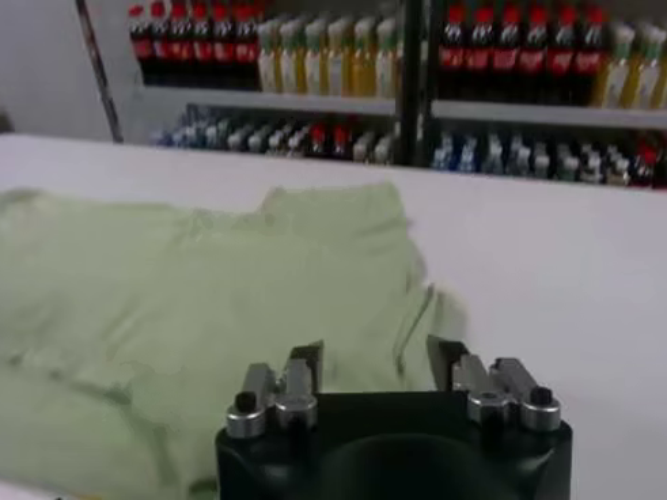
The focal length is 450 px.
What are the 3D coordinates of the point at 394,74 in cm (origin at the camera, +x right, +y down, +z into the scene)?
(17.8, -50.7, 129.3)

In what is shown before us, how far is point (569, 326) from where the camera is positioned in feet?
1.21

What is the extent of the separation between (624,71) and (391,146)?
2.206 feet

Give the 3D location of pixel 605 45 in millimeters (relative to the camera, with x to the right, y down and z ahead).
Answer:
(724, -545, 1145)

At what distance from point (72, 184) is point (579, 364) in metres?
0.68

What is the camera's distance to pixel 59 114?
2494 mm

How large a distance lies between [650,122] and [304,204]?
3.559ft

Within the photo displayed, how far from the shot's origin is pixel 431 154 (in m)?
1.38

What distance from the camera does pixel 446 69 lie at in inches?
49.22

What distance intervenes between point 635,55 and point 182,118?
147.1 cm

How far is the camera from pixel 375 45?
1.30 m

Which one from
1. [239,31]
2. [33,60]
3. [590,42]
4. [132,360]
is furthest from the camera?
[33,60]

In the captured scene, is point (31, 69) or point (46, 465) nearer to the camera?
point (46, 465)

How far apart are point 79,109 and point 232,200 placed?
7.503ft

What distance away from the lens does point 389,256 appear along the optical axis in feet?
1.54

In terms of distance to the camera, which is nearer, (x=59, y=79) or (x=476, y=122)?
(x=476, y=122)

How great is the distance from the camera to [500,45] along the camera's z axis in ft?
3.90

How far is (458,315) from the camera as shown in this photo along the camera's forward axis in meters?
0.39

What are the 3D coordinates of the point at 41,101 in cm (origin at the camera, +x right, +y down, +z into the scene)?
(-152.4, -77.9, 247.5)

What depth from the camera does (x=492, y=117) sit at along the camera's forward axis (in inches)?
49.52

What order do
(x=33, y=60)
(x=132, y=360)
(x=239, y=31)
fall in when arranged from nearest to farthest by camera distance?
(x=132, y=360)
(x=239, y=31)
(x=33, y=60)

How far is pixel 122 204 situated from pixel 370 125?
1110 millimetres

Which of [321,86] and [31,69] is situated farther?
[31,69]
